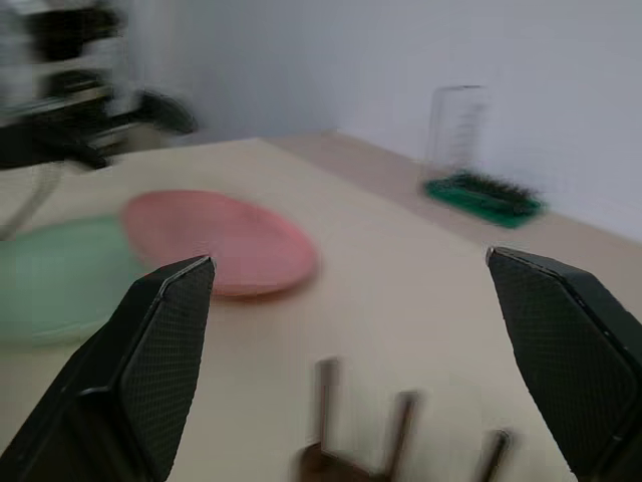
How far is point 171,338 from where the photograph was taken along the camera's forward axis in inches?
2.83

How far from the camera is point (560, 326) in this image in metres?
0.072

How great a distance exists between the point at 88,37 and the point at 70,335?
21.1 cm

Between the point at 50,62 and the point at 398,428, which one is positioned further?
the point at 50,62

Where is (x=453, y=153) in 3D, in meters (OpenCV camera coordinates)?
(0.226, -0.144, 0.644)

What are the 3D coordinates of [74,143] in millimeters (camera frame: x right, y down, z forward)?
(-157, -64, 255)

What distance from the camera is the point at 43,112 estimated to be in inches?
9.87

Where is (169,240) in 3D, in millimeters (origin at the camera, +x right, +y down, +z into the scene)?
(-148, -1, 400)

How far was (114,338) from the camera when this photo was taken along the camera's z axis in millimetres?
61

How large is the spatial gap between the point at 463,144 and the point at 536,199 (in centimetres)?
14.4

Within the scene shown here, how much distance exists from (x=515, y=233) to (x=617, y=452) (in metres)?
0.500

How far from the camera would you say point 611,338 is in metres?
0.061

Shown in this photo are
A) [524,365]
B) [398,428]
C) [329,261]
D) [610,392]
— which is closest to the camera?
[610,392]

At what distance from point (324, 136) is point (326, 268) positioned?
54.4 cm

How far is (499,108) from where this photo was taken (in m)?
0.611

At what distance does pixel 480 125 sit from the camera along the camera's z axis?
637mm

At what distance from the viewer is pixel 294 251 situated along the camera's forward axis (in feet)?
1.385

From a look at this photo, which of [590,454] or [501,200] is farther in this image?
[501,200]

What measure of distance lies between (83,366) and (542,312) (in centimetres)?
8.2

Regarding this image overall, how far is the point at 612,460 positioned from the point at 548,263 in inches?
1.39

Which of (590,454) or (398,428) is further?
(398,428)

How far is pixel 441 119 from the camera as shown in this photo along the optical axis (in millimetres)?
599

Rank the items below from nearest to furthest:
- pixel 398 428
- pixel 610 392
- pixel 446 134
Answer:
pixel 610 392 → pixel 398 428 → pixel 446 134
